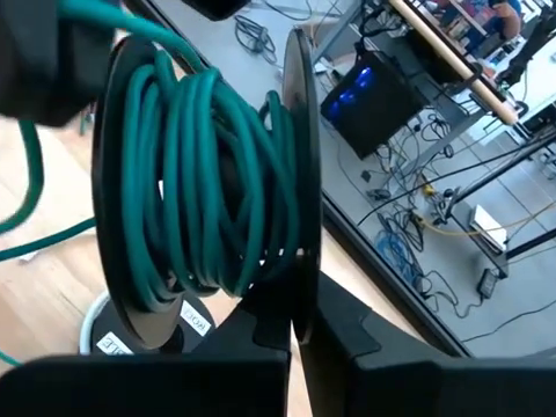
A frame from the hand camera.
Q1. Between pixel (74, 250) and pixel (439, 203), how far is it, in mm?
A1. ~2815 mm

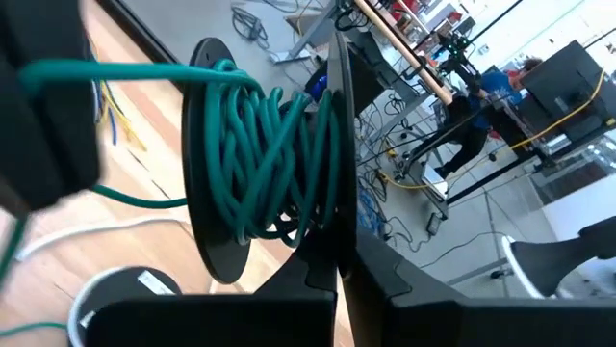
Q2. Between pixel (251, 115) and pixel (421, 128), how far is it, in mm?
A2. ~3528 mm

